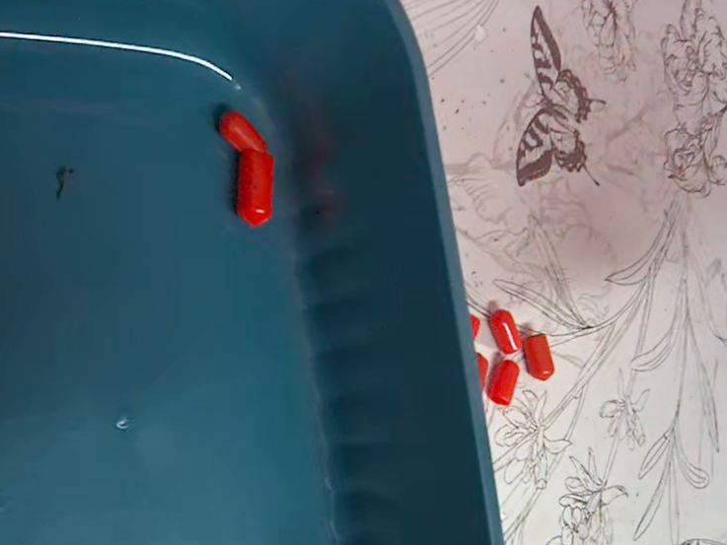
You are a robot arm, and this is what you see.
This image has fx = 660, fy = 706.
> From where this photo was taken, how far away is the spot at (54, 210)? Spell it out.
Eighteen centimetres.
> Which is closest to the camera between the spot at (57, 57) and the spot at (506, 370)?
The spot at (57, 57).
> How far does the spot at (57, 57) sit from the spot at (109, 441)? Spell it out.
Eleven centimetres.
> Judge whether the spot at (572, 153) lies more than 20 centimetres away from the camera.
Yes.
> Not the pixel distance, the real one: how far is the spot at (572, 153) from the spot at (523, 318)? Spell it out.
Nine centimetres.
